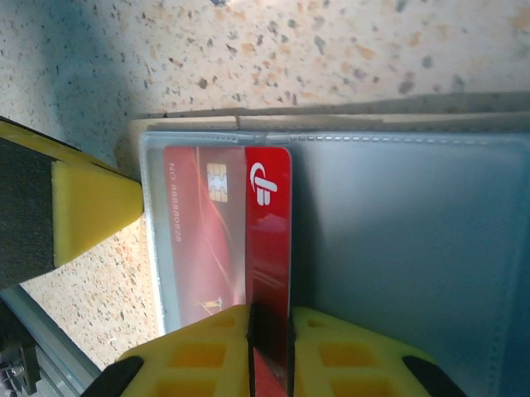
Shift needed to aim at the red credit card at pixel (269, 215), excluding any forward motion? -> 0.1 cm left; 3.2 cm up
